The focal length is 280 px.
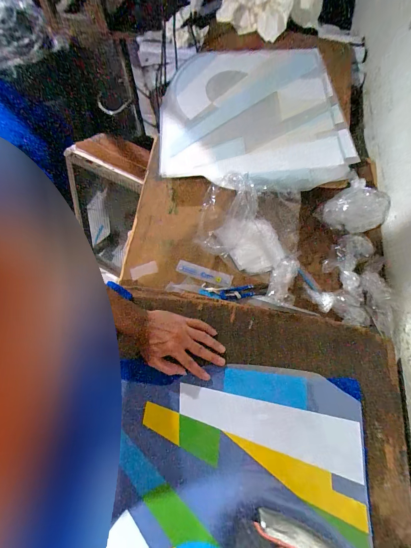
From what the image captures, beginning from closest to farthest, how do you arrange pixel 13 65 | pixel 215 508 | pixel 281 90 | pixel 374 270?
pixel 215 508 → pixel 374 270 → pixel 281 90 → pixel 13 65

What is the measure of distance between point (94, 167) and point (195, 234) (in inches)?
23.09

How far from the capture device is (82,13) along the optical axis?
103.9 cm

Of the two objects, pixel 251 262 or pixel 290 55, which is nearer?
pixel 251 262

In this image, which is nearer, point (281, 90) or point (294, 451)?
point (294, 451)

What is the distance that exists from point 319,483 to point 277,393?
0.483ft

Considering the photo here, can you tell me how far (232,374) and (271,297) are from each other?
186 millimetres

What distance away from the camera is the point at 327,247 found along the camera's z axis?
64.7 cm

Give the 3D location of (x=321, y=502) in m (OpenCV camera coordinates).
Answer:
(0.186, 0.368, 0.455)

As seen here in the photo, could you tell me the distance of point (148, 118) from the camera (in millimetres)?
1782

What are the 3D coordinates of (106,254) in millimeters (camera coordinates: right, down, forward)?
(-528, -104, 1514)

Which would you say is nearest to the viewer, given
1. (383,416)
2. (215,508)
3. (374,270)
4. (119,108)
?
(215,508)

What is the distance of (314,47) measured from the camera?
2.864 ft

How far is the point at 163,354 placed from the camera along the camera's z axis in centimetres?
51.6

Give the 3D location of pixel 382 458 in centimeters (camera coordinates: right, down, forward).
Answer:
(30.5, 31.8, 48.7)

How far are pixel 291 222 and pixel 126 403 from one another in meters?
0.508

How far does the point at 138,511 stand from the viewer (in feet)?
1.457

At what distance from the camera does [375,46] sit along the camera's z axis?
0.878m

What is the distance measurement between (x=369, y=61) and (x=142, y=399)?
3.813ft

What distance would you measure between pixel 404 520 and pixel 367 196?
23.81 inches

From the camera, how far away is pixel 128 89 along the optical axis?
1.608 m

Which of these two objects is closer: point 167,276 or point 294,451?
point 294,451

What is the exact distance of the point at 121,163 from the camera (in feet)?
3.819
